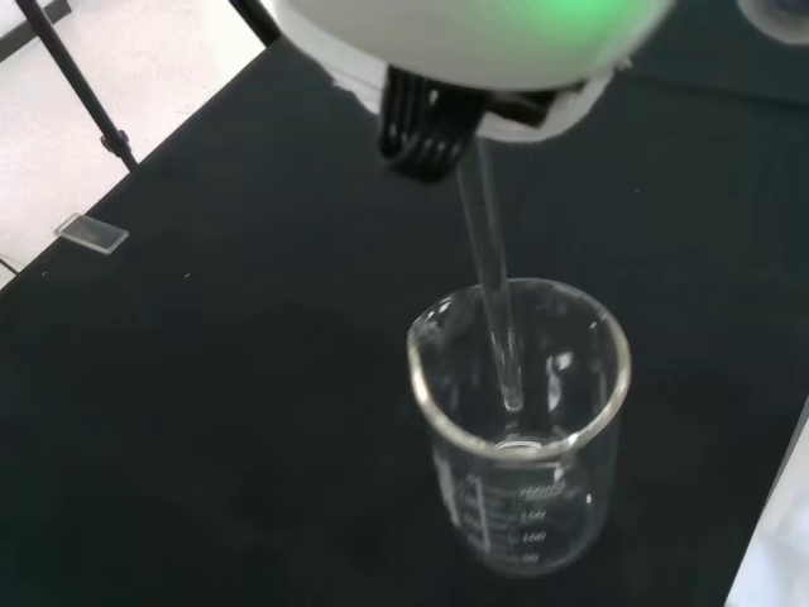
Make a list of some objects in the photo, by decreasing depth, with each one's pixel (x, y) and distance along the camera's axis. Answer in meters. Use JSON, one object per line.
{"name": "black metal tripod", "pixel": [115, 141], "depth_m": 1.115}
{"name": "glass beaker", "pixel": [527, 490], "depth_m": 0.241}

